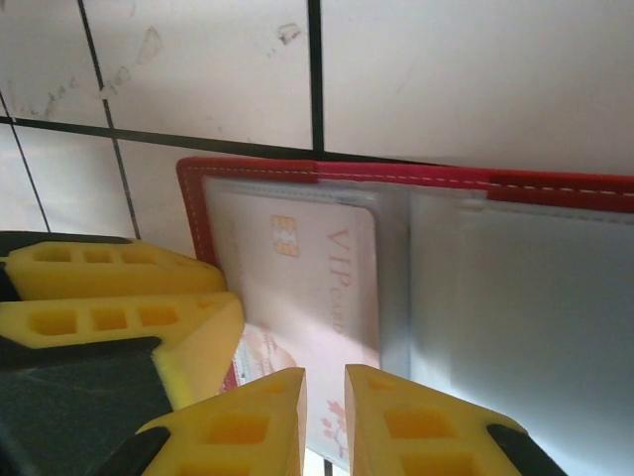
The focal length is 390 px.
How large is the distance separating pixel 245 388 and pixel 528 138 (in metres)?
0.07

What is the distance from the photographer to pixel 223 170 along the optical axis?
124mm

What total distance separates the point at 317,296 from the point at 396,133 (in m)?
0.05

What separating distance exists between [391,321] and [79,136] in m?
0.16

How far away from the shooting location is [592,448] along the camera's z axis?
83 millimetres

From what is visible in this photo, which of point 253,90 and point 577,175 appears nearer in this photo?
point 577,175

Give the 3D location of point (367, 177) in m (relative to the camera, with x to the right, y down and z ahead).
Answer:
(0.012, -0.016, 0.096)

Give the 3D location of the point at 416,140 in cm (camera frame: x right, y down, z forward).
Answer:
(2.2, -2.3, 8.7)

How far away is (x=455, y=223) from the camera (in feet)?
0.28

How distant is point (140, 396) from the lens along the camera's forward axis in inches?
3.65

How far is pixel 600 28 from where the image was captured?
0.06 metres

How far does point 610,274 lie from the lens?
0.07 metres

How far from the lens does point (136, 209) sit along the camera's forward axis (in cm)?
16.7

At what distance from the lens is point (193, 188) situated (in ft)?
0.45

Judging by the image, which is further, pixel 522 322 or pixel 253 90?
pixel 253 90

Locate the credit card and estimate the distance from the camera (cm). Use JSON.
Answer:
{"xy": [307, 278], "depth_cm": 11.1}

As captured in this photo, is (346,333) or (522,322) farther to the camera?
(346,333)

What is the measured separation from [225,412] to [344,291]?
45 mm
